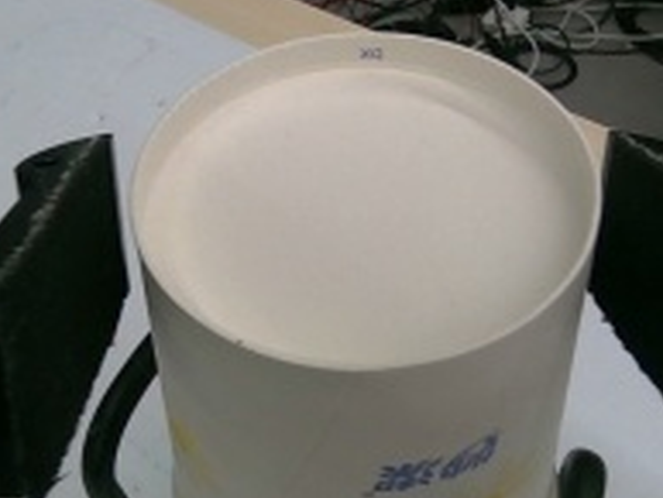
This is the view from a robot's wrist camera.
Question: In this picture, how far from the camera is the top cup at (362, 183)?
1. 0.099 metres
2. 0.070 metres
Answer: 1

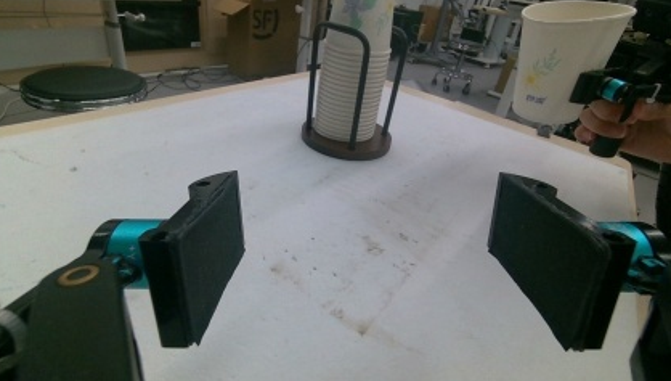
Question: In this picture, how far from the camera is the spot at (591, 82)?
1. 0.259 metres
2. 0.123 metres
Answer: 1

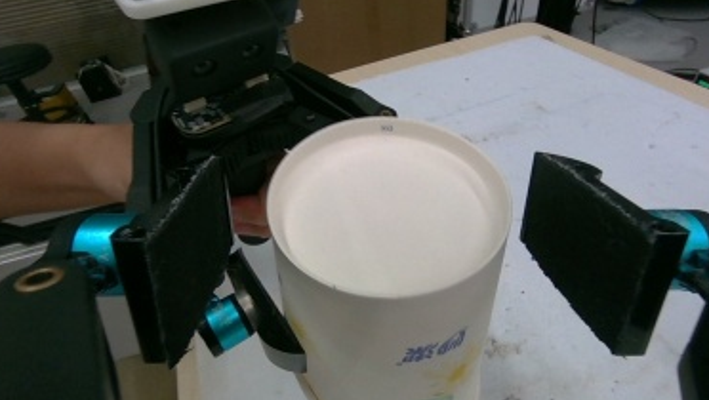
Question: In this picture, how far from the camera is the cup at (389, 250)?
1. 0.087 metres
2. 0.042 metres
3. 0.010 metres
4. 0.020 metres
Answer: 1

